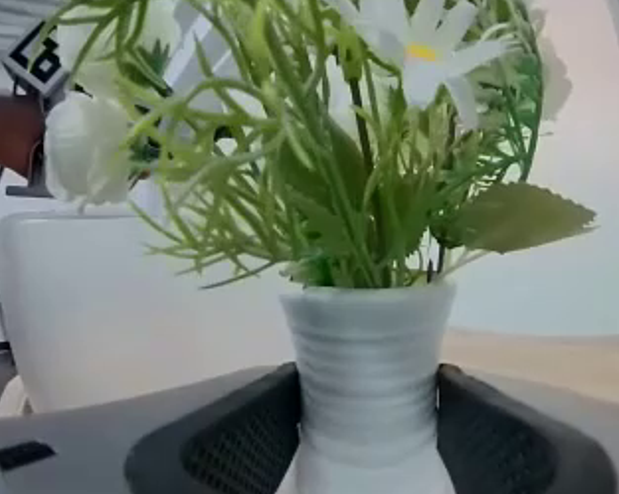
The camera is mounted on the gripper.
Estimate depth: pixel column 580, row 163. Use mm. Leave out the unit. 559
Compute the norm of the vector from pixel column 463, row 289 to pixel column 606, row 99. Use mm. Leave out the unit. 696
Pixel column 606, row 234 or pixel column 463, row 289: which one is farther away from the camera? pixel column 463, row 289
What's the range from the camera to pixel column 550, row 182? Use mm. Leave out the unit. 627
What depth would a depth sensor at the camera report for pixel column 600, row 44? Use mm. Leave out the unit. 451
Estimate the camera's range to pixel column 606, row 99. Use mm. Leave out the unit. 476
